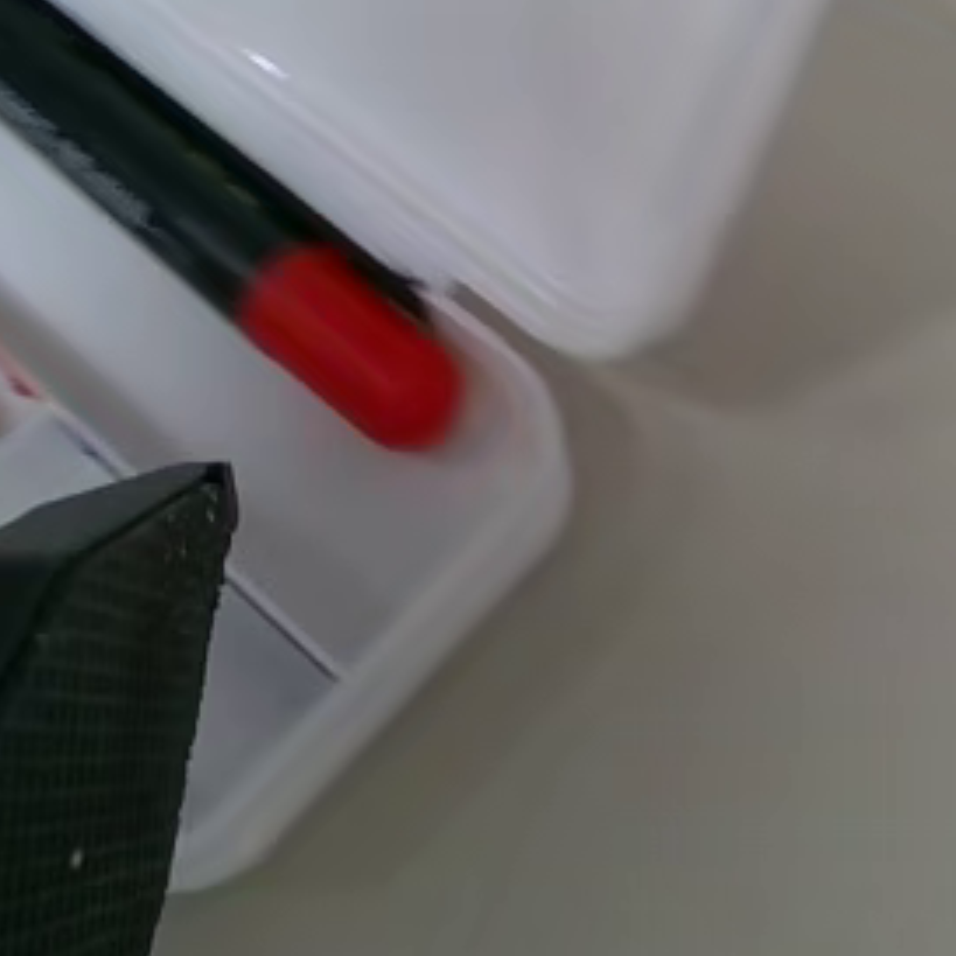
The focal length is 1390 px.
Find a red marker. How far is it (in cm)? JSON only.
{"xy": [218, 225], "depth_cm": 20.2}
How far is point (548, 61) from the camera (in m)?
0.182
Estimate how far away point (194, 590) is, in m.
0.096
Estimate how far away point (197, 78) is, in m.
0.215
